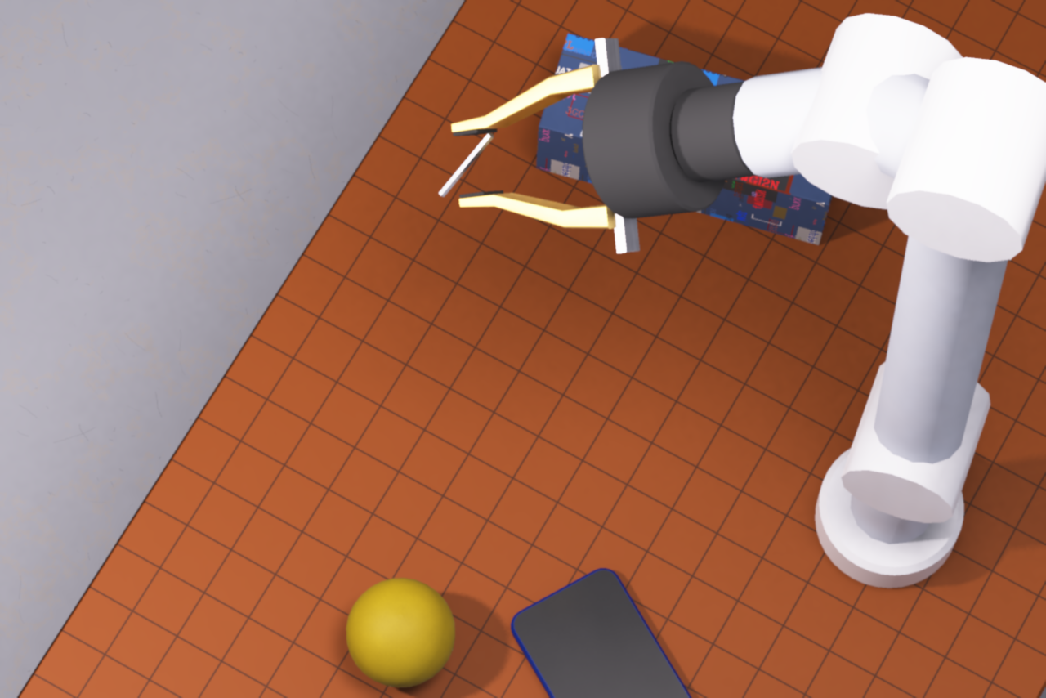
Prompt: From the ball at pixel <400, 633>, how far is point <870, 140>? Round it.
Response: Just about 0.5 m.

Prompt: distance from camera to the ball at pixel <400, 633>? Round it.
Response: 2.1 m.

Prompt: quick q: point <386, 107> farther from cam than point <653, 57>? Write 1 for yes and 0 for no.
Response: 1

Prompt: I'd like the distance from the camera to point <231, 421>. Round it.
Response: I'd estimate 2.2 m.

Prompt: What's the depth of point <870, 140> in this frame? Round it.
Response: Somewhere near 1.7 m.

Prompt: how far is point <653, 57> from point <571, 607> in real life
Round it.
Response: Looks like 0.4 m.

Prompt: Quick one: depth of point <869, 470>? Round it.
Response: It's roughly 2.0 m from the lens.

